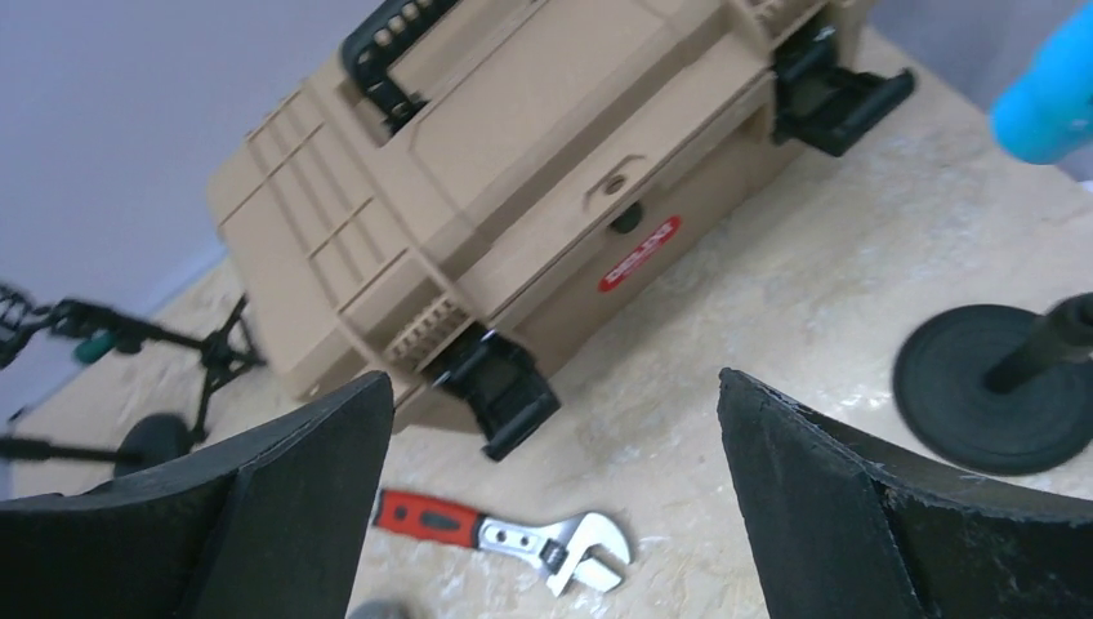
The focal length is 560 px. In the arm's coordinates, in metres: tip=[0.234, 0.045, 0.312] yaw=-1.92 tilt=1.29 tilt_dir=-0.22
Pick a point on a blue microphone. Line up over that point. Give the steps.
Blue microphone: pixel (1047, 103)
Where the gripper would land: (722, 524)
Gap right in the image ≈ 0.131 m
Gap up in the image ≈ 0.067 m
Image right, in the arm's axes = (cos(yaw), sin(yaw)) = (cos(-1.92), sin(-1.92)) = (-0.342, -0.940)
Image up, in the arm's axes = (-sin(yaw), cos(yaw)) = (0.940, -0.342)
Move = gap right · image right + gap up · image up = 0.131 · (-0.342, -0.940) + 0.067 · (0.940, -0.342) = (0.018, -0.146) m
Goal = tip + move = (0.234, 0.045) + (0.018, -0.146) = (0.252, -0.101) m
Distance to move = √(0.018² + (-0.146)²) = 0.147 m
Already lined up (within 0.02 m)? 0.147 ≥ 0.02, so no
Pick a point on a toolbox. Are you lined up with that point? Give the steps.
Toolbox: pixel (516, 168)
Where the gripper would land: (722, 524)
Gap right in the image ≈ -0.051 m
Gap up in the image ≈ 0.154 m
Image right, in the arm's axes = (cos(yaw), sin(yaw)) = (cos(-1.92), sin(-1.92)) = (-0.342, -0.940)
Image up, in the arm's axes = (-sin(yaw), cos(yaw)) = (0.940, -0.342)
Move = gap right · image right + gap up · image up = -0.051 · (-0.342, -0.940) + 0.154 · (0.940, -0.342) = (0.162, -0.005) m
Goal = tip + move = (0.234, 0.045) + (0.162, -0.005) = (0.396, 0.040) m
Distance to move = √(0.162² + (-0.005)²) = 0.162 m
Lined up (within 0.02 m)? 0.162 ≥ 0.02, so no
